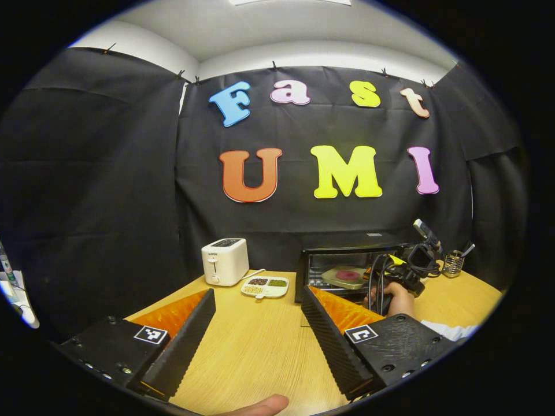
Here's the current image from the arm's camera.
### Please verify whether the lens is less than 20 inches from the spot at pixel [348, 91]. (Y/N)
N

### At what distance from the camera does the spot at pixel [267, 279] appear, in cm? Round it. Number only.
60

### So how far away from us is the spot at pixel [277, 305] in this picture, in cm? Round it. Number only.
46

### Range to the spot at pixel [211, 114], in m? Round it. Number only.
0.89

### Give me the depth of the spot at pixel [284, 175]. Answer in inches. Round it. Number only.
34

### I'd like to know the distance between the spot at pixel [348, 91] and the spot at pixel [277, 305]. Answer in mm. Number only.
1261

